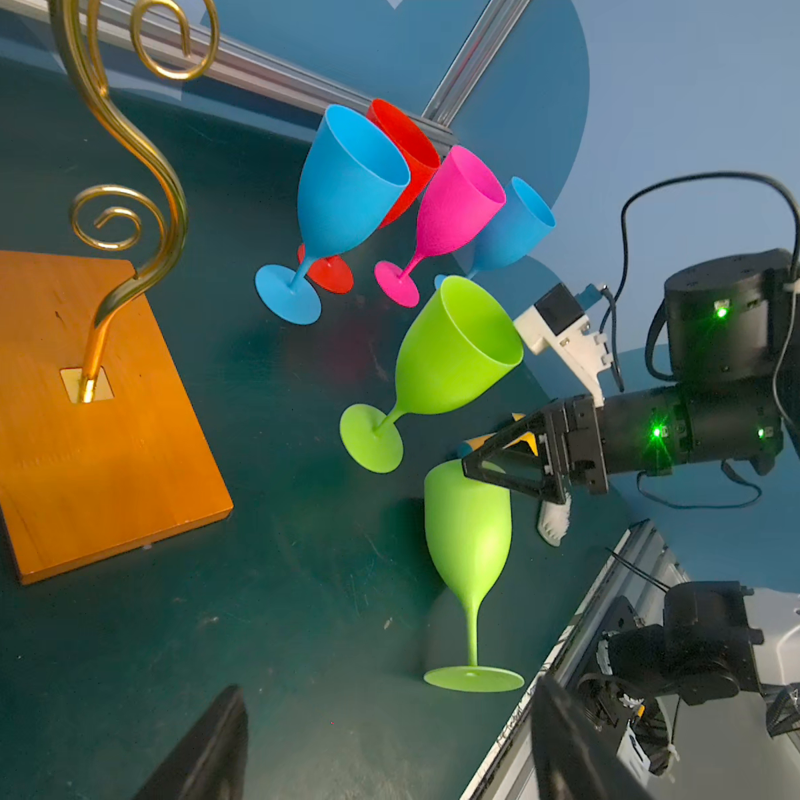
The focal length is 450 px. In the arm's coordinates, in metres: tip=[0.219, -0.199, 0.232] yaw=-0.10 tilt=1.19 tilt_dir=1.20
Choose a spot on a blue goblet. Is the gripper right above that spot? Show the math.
Blue goblet: pixel (355, 176)
Where the gripper would land: (153, 769)
Offset right in the image ~ 0.013 m
Offset up in the image ~ 0.345 m
Image right, in the arm's axes = (cos(yaw), sin(yaw)) = (cos(-0.10), sin(-0.10)) = (0.995, -0.100)
Image up, in the arm's axes = (-sin(yaw), cos(yaw)) = (0.100, 0.995)
Move = offset right * image right + offset up * image up = 0.013 * (0.995, -0.100) + 0.345 * (0.100, 0.995) = (0.047, 0.342) m
Target = tip + move = (0.219, -0.199) + (0.047, 0.342) = (0.266, 0.143) m
Length of the move = sqrt(0.047**2 + 0.342**2) = 0.345 m
Lined up (within 0.02 m)? 0.345 >= 0.02, so no
